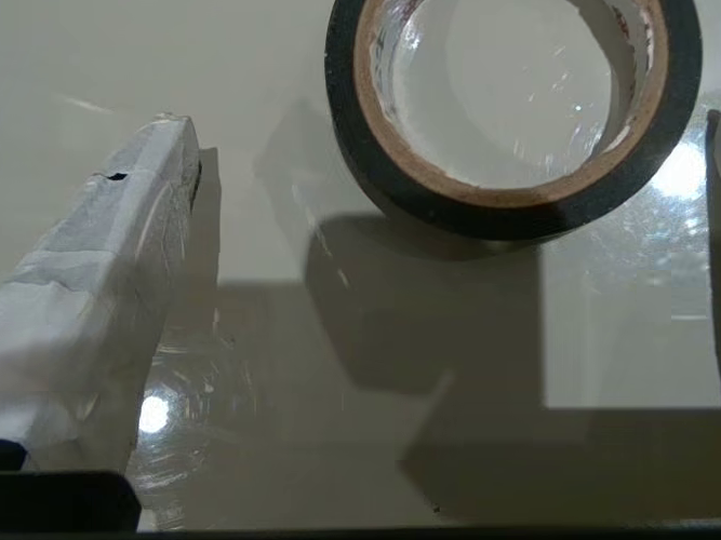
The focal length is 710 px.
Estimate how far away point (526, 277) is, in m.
0.141
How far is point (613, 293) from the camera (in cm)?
13.8
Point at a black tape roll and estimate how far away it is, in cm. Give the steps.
Position in the image: (503, 224)
Opposite edges: (325, 57), (701, 57)
Size in the image = 701 - 325 = 376 px
Real size ~ 6.8 cm
Distance = focal length * real size / size in the image = 710 * 6.8 / 376 = 12.8 cm
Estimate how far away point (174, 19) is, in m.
0.157
